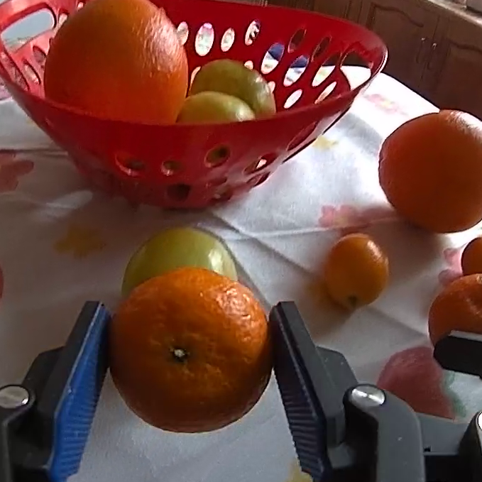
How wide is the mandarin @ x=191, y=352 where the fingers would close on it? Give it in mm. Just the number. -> 41
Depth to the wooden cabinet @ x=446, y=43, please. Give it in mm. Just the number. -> 1238
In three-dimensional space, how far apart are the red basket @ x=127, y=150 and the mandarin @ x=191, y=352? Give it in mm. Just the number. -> 111
